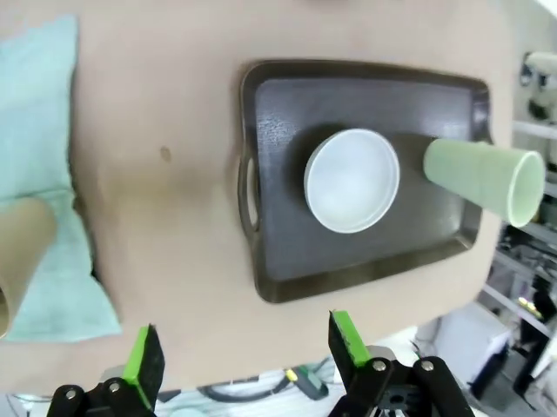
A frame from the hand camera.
Question: quick q: pixel x=262, y=39 under 800 mm from the cam? Write 1 for yes and 0 for no.
Answer: 1

Question: Is pixel x=142, y=211 or pixel x=10, y=228 the nearer one?
Answer: The nearer one is pixel x=10, y=228.

Question: Tell me the distance from the camera to pixel x=92, y=298. [mm]
Answer: 331 mm or so.

Question: Give me the range from the camera to pixel x=115, y=97. [mm]
Answer: Approximately 287 mm.

Question: Compute the depth of pixel x=436, y=75 in camera coordinates. [mm]
Answer: Close to 352 mm.

Question: What is the direct line distance between pixel x=92, y=298 and pixel x=262, y=39 (mm)?
Answer: Close to 359 mm.

